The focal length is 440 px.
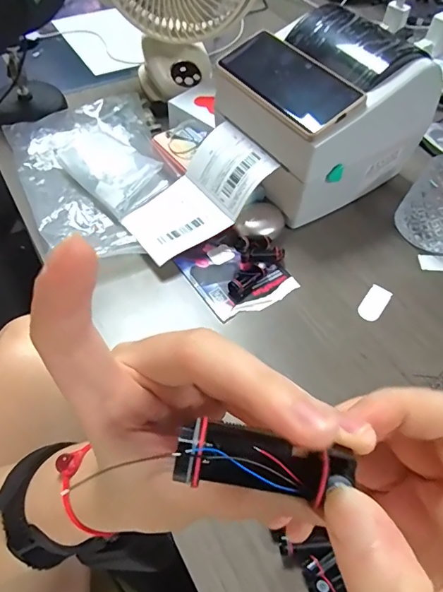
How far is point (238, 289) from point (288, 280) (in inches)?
2.51

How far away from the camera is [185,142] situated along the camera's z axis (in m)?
0.57

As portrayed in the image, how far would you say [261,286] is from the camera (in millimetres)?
489

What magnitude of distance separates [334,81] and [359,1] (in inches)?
27.82

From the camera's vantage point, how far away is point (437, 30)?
0.74 meters

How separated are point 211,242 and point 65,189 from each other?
0.20m

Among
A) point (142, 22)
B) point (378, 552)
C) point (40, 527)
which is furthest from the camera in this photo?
point (142, 22)

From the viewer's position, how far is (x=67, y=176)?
0.58m

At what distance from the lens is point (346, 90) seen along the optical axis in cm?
44.4

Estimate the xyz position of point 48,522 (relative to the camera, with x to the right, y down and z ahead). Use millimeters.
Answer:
(-92, 120, 236)

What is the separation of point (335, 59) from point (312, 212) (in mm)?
165

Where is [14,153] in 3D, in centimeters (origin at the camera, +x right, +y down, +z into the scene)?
(-27.6, -19.0, 59.2)

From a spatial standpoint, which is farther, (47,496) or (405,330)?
(405,330)

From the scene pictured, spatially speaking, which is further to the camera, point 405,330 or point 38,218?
point 38,218

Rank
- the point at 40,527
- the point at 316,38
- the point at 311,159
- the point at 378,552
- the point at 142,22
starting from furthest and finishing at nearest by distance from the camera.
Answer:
the point at 142,22 > the point at 316,38 > the point at 311,159 > the point at 40,527 > the point at 378,552

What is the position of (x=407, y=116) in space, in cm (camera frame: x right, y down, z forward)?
(20.9, -20.2, 49.9)

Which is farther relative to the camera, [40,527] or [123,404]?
[40,527]

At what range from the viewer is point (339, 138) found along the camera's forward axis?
1.477 ft

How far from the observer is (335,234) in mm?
548

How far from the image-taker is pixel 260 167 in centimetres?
49.1

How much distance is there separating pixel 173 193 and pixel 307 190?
16.5cm

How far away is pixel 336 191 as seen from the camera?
1.692 ft
